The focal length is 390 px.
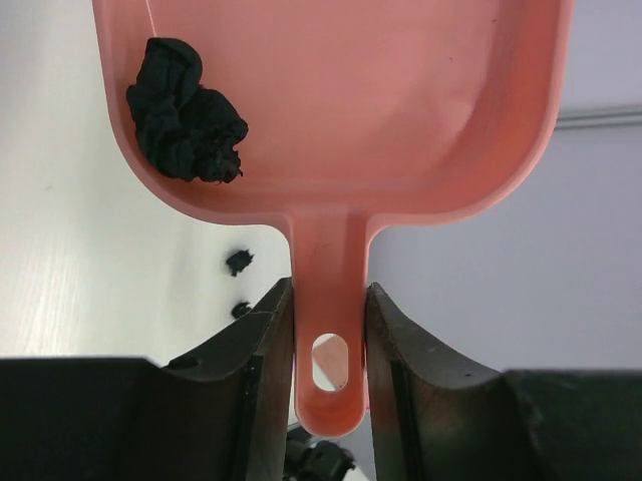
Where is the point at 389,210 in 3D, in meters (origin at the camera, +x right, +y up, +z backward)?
(0.021, 0.010, -0.130)

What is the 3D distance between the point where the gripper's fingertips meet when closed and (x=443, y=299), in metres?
0.870

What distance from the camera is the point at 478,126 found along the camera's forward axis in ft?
0.460

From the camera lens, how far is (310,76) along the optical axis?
0.459 feet

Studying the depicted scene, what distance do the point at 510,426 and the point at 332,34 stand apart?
13.5 centimetres

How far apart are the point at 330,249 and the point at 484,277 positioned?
87.2cm

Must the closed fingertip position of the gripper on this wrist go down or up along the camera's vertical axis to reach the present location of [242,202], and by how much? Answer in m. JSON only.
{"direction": "up", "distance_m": 0.032}

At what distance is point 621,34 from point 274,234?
2.627 ft

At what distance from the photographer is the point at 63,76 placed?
42.5cm

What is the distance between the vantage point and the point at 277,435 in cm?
9.4

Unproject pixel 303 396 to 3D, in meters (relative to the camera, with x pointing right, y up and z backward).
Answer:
(-0.008, -0.055, -0.139)

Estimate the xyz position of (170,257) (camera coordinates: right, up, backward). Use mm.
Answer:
(-221, -23, -553)

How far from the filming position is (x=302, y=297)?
5.20 inches

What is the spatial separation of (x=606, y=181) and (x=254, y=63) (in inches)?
35.64

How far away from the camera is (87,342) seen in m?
0.466

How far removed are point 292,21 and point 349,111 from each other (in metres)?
0.036

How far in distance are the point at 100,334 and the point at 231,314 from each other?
0.215 metres

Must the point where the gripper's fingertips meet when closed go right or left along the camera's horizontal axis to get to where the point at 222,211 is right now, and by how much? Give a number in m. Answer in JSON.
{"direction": "left", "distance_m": 0.035}

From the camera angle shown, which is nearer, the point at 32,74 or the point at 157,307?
the point at 32,74

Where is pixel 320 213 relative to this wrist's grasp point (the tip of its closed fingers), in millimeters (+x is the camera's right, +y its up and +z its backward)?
(-3, 28, 19)

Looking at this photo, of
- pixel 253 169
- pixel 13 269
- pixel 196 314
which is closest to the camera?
pixel 253 169

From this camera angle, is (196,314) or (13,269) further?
(196,314)

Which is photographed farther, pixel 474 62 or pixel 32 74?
pixel 32 74

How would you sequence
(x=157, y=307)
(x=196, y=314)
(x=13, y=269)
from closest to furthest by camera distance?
(x=13, y=269) < (x=157, y=307) < (x=196, y=314)

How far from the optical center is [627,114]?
790mm

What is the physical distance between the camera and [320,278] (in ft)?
0.430

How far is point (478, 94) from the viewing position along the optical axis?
138 millimetres
